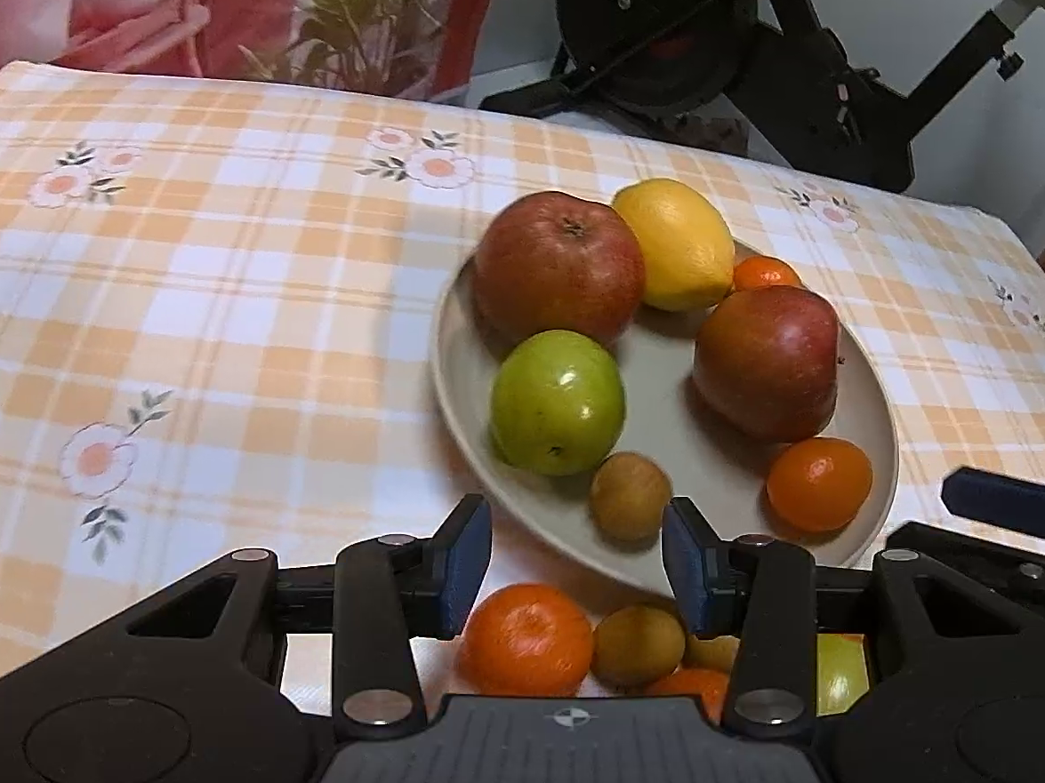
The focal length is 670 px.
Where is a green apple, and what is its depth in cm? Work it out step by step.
Location: (558, 402)
Endpoints: (557, 330), (557, 478)
Apparent size = 478 − 330 = 148 px
True size ≈ 4.9 cm
Distance from the camera = focal length × true size / apparent size = 670 × 4.9 / 148 = 22.2 cm
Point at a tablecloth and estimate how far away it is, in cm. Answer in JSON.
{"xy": [144, 286], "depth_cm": 24.1}
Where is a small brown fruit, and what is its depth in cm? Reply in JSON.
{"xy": [631, 495], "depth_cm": 20.9}
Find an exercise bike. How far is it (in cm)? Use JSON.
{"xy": [803, 78], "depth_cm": 111.6}
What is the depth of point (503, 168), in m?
0.362
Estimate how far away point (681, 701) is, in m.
0.061
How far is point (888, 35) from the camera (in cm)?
116.4
